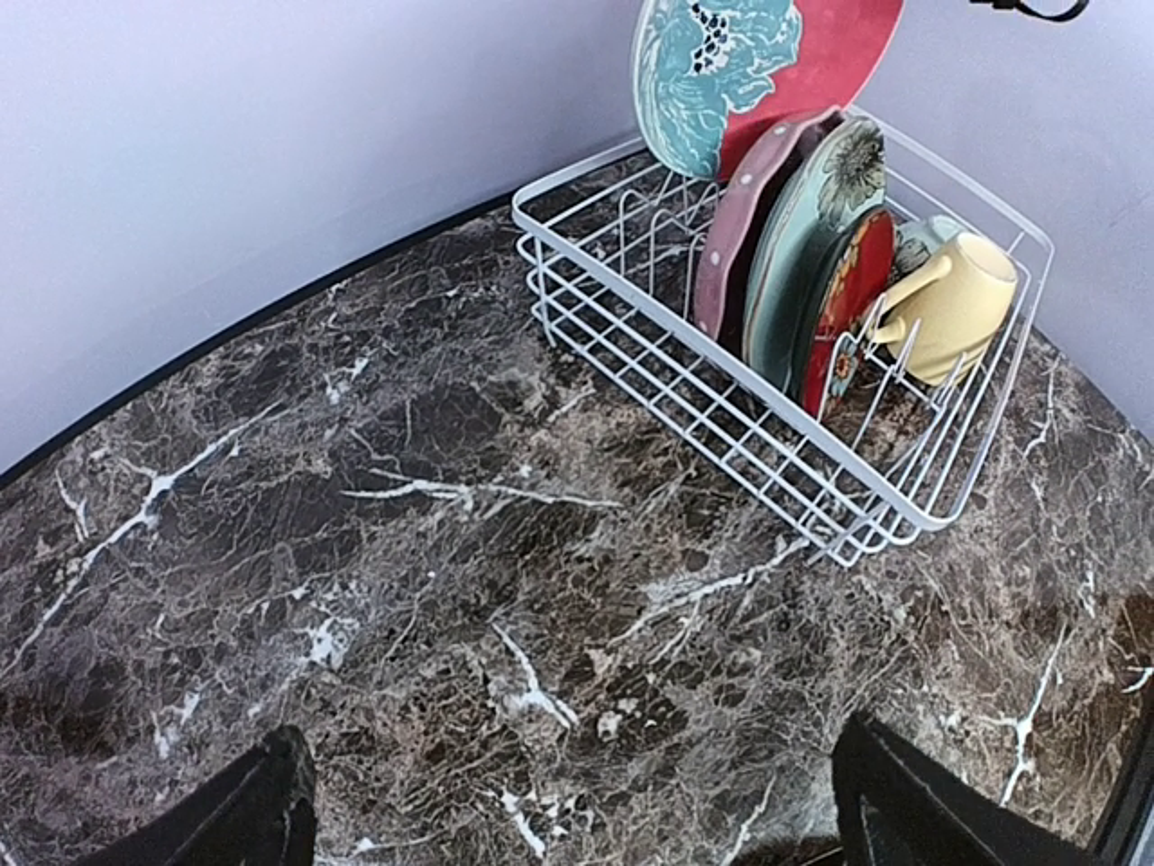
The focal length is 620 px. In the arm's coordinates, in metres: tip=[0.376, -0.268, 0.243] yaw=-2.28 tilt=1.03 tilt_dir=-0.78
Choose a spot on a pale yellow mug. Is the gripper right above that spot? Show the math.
Pale yellow mug: pixel (960, 293)
Going straight down, the gripper lands at: (524, 798)
Error right in the picture: about 0.287 m
Error up in the picture: about 0.279 m
Picture right, in the arm's axes = (cos(yaw), sin(yaw)) = (cos(-2.28), sin(-2.28)) = (-0.651, -0.759)
Picture up, in the arm's axes = (-sin(yaw), cos(yaw)) = (0.759, -0.651)
Move = error right * picture right + error up * picture up = 0.287 * (-0.651, -0.759) + 0.279 * (0.759, -0.651) = (0.025, -0.399) m
New position = tip + move = (0.376, -0.268) + (0.025, -0.399) = (0.401, -0.667) m
Distance to move = sqrt(0.025^2 + (-0.399)^2) = 0.400 m
Lined up (within 0.02 m)? 0.400 >= 0.02, so no
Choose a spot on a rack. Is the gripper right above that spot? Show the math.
Rack: pixel (871, 473)
Going straight down, the gripper lands at: (524, 798)
Error right in the picture: about 0.152 m
Error up in the picture: about 0.128 m
Picture right, in the arm's axes = (cos(yaw), sin(yaw)) = (cos(-2.28), sin(-2.28)) = (-0.651, -0.759)
Picture up, in the arm's axes = (-sin(yaw), cos(yaw)) = (0.759, -0.651)
Move = error right * picture right + error up * picture up = 0.152 * (-0.651, -0.759) + 0.128 * (0.759, -0.651) = (-0.002, -0.199) m
New position = tip + move = (0.376, -0.268) + (-0.002, -0.199) = (0.374, -0.467) m
Distance to move = sqrt((-0.002)^2 + (-0.199)^2) = 0.199 m
Lined up (within 0.02 m)? 0.199 >= 0.02, so no
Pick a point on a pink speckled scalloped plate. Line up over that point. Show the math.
Pink speckled scalloped plate: pixel (779, 152)
Going straight down, the gripper lands at: (524, 798)
Error right in the picture: about 0.125 m
Error up in the picture: about 0.295 m
Picture right, in the arm's axes = (cos(yaw), sin(yaw)) = (cos(-2.28), sin(-2.28)) = (-0.651, -0.759)
Picture up, in the arm's axes = (-sin(yaw), cos(yaw)) = (0.759, -0.651)
Move = error right * picture right + error up * picture up = 0.125 * (-0.651, -0.759) + 0.295 * (0.759, -0.651) = (0.143, -0.287) m
New position = tip + move = (0.376, -0.268) + (0.143, -0.287) = (0.519, -0.555) m
Distance to move = sqrt(0.143^2 + (-0.287)^2) = 0.321 m
Already lined up (within 0.02 m)? 0.321 >= 0.02, so no
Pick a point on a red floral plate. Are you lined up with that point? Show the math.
Red floral plate: pixel (859, 244)
Going straight down, the gripper lands at: (524, 798)
Error right in the picture: about 0.193 m
Error up in the picture: about 0.286 m
Picture right, in the arm's axes = (cos(yaw), sin(yaw)) = (cos(-2.28), sin(-2.28)) = (-0.651, -0.759)
Picture up, in the arm's axes = (-sin(yaw), cos(yaw)) = (0.759, -0.651)
Move = error right * picture right + error up * picture up = 0.193 * (-0.651, -0.759) + 0.286 * (0.759, -0.651) = (0.091, -0.333) m
New position = tip + move = (0.376, -0.268) + (0.091, -0.333) = (0.467, -0.601) m
Distance to move = sqrt(0.091^2 + (-0.333)^2) = 0.345 m
Lined up (within 0.02 m)? 0.345 >= 0.02, so no
